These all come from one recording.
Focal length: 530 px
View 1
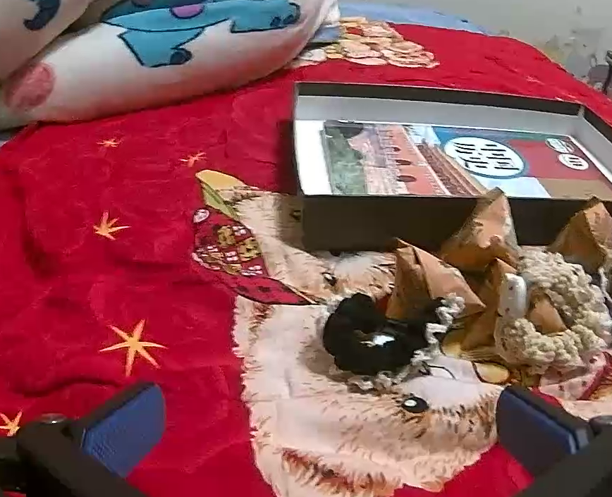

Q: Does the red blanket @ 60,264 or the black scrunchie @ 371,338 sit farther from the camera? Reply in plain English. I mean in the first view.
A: The red blanket is the farther one.
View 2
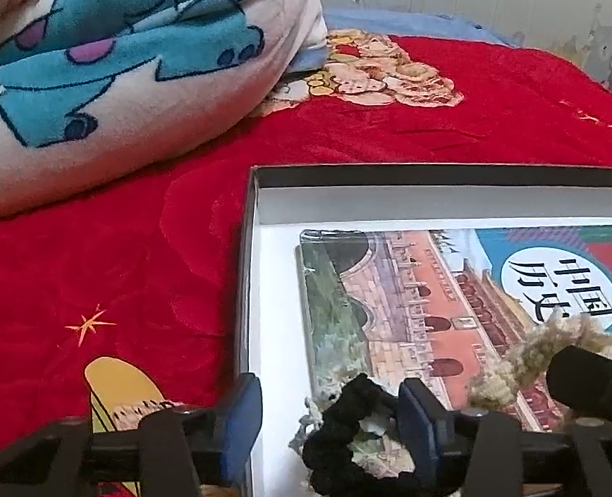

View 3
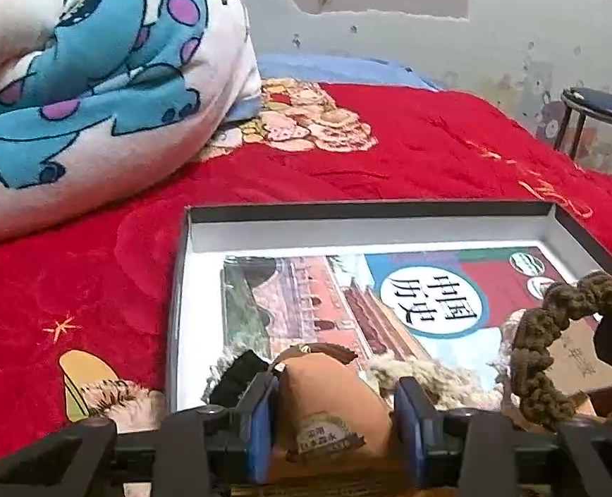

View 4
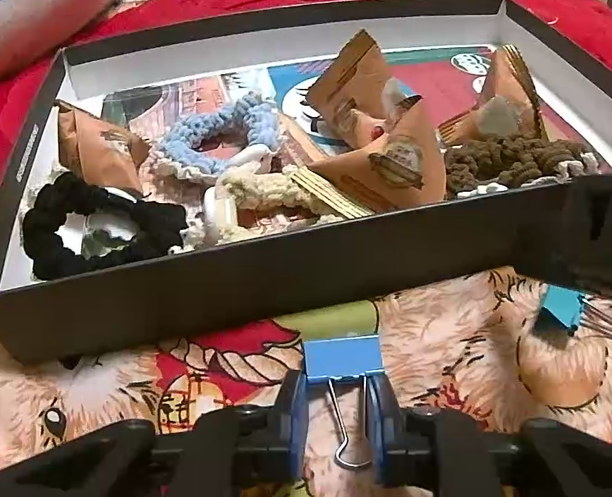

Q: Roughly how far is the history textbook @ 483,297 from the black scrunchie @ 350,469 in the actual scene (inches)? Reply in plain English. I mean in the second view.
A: The distance is about 5.9 inches.
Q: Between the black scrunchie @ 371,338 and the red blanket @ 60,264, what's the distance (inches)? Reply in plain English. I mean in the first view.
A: Roughly 7.2 inches in a straight line.
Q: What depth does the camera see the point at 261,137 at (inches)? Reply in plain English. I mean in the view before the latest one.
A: It's roughly 24.4 inches from the lens.
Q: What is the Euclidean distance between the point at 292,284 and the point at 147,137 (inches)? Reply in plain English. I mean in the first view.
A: Somewhere around 9.2 inches.
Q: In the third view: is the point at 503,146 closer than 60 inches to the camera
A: yep
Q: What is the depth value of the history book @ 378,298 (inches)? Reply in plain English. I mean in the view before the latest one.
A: Depth: 14.4 inches.
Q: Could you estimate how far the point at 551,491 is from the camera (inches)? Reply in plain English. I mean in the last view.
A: It's 2.8 inches away.
